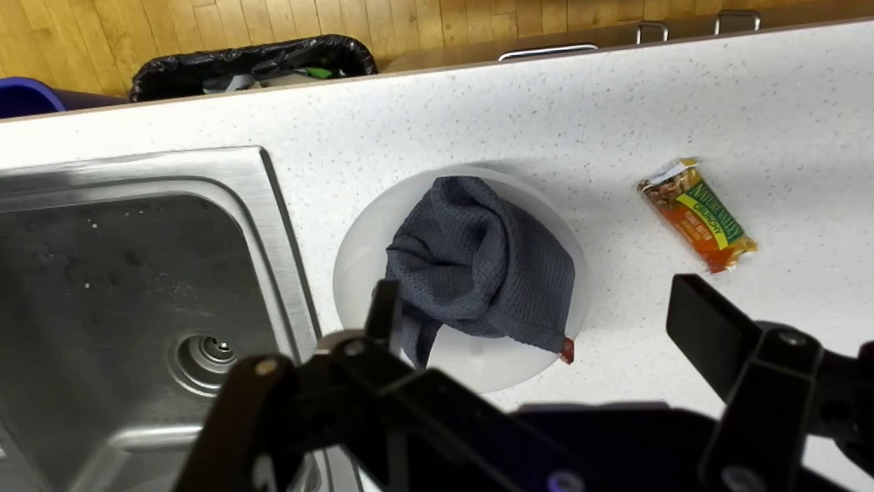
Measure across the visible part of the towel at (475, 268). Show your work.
Physical size: about 15.6 cm
Edges: (385, 277), (572, 259)
Apparent size = sqrt((572 - 385)^2 + (277 - 259)^2) = 188 px
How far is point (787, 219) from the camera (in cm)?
43.8
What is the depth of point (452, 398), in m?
0.09
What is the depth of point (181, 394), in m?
0.68
